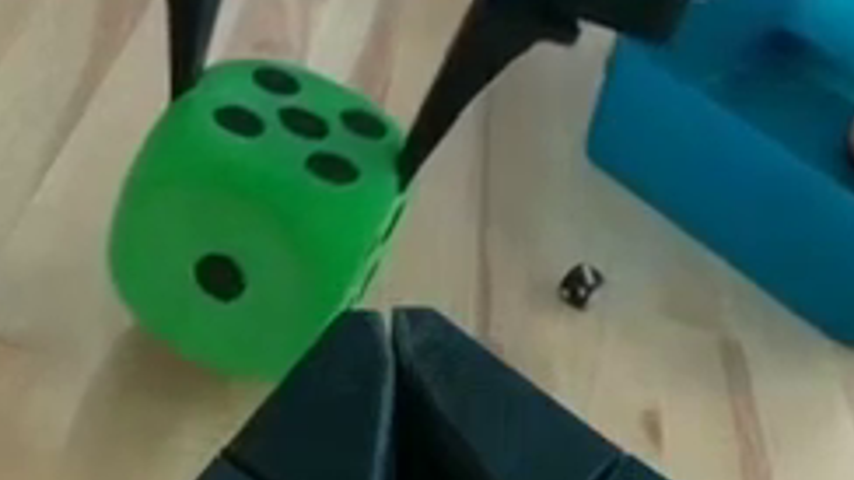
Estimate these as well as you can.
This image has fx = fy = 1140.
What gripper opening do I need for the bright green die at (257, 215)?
around 3.2 inches
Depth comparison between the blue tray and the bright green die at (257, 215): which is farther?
the blue tray
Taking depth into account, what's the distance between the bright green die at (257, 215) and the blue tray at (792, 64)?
around 20.3 inches
